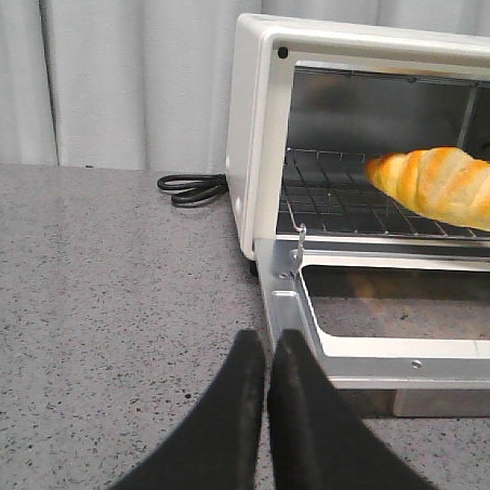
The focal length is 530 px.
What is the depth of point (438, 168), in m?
0.41
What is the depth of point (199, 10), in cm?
63.6
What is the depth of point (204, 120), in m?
0.69
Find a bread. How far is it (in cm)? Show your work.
Position in the image: (451, 187)
Edge pixels: (454, 224), (472, 159)
Size in the image = sqrt((472 - 454)^2 + (224 - 159)^2) = 67 px
Real size: about 5.2 cm
Depth = focal length * real size / size in the image = 530 * 5.2 / 67 = 41.1 cm
